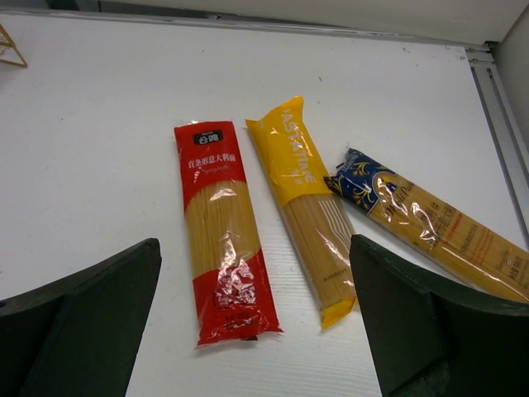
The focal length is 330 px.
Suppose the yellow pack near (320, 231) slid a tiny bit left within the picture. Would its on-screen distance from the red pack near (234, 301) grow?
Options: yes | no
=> no
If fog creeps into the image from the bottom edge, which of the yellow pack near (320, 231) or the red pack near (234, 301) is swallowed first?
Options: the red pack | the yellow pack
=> the red pack
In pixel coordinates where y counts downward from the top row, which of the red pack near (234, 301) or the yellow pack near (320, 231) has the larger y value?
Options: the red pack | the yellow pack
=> the red pack
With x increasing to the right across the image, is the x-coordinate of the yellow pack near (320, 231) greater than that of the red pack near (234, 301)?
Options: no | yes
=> yes
